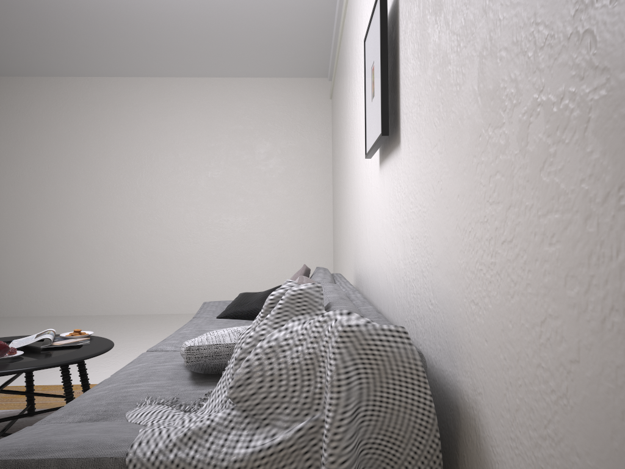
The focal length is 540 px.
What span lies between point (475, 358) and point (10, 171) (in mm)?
7735

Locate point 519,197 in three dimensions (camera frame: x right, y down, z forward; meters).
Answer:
(0.31, -0.06, 0.90)

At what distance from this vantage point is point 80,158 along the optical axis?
728 centimetres

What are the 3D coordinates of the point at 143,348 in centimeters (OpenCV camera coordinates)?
(-174, 103, 494)

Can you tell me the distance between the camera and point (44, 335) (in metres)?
2.72

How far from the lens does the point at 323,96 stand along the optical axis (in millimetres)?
7456

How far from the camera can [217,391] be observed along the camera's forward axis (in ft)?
5.28

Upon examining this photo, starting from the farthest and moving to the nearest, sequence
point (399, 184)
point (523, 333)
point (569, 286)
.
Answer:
1. point (399, 184)
2. point (523, 333)
3. point (569, 286)

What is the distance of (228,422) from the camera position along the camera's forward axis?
1.24 m

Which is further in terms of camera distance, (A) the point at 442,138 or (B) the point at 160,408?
(B) the point at 160,408

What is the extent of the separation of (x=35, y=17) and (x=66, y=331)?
10.7 ft

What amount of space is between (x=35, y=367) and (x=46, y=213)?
573 centimetres

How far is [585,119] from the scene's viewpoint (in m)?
0.68

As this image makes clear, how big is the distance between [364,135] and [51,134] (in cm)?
567

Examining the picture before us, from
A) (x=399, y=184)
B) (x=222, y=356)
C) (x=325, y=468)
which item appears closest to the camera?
(x=325, y=468)

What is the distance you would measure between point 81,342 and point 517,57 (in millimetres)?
2578

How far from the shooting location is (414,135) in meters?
1.75

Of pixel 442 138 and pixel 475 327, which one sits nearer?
pixel 475 327

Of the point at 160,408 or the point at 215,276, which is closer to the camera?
the point at 160,408

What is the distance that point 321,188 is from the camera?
293 inches

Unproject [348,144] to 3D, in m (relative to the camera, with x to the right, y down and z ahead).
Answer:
(0.12, -0.76, 4.56)

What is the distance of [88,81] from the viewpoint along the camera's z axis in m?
7.30

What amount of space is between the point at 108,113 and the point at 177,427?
272 inches
